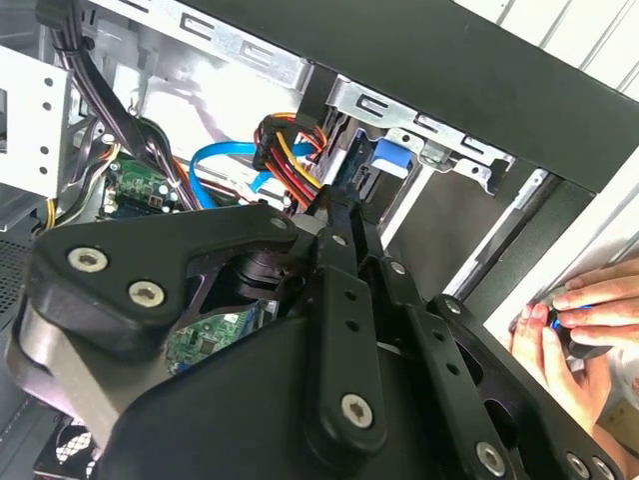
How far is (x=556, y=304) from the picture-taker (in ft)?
1.31

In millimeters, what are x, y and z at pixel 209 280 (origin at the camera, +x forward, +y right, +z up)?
(98, -27, -10)

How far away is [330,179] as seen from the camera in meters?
0.19

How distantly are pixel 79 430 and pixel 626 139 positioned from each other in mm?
450

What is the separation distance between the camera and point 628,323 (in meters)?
0.35

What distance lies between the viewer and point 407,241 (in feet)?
1.05

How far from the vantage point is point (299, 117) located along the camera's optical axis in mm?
154

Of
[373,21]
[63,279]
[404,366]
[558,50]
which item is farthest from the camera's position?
[558,50]

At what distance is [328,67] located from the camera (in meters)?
0.14

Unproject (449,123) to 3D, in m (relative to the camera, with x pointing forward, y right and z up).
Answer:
(0.152, 0.051, 0.044)

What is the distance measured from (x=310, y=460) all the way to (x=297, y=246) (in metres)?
0.07

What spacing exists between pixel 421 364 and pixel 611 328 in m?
0.38

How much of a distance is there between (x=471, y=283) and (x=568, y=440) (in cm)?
11.7

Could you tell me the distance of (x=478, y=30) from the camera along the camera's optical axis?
136 mm

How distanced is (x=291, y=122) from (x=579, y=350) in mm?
387

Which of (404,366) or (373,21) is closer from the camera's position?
(404,366)

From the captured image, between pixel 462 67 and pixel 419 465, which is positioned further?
pixel 462 67

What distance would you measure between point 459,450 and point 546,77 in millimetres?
136

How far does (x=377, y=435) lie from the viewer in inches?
2.36

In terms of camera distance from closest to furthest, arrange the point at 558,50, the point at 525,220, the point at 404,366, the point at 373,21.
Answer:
the point at 404,366 → the point at 373,21 → the point at 525,220 → the point at 558,50

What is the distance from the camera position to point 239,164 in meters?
0.34

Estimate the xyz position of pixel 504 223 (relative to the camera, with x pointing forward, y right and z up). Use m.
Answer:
(0.181, 0.086, 0.007)
